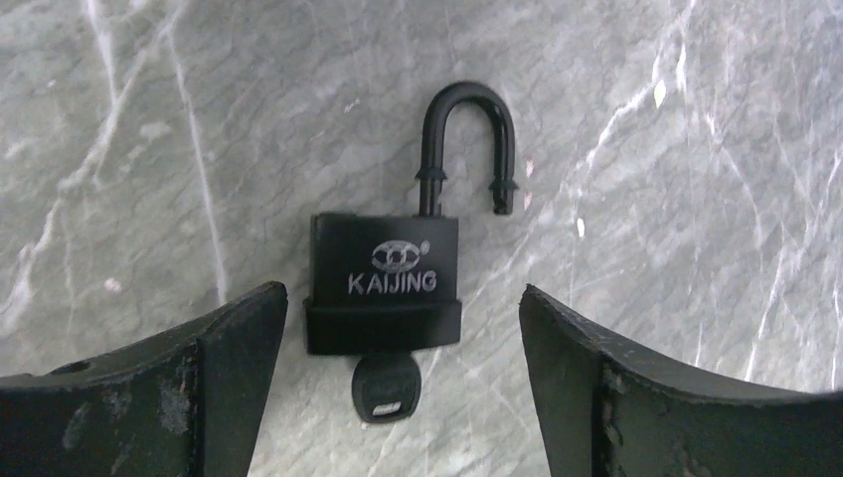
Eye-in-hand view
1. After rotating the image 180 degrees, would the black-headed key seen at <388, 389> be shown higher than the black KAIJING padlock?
Yes.
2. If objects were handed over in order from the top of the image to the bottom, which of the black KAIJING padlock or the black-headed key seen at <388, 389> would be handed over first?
The black KAIJING padlock.
